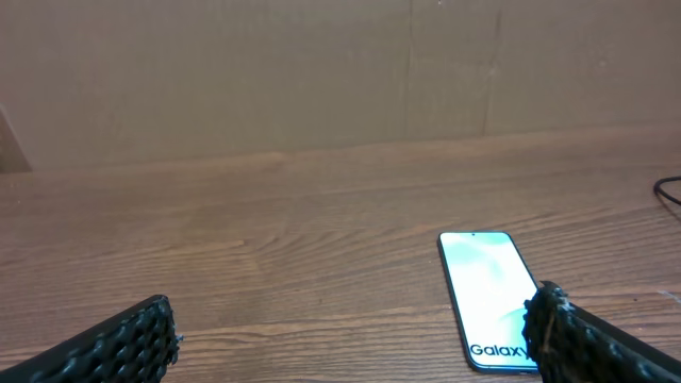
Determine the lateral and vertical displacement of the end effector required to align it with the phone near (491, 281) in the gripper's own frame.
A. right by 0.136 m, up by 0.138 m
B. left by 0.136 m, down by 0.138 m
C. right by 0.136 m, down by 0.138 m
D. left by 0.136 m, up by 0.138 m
C.
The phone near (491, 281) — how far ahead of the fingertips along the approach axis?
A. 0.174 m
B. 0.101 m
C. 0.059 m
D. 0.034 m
A.
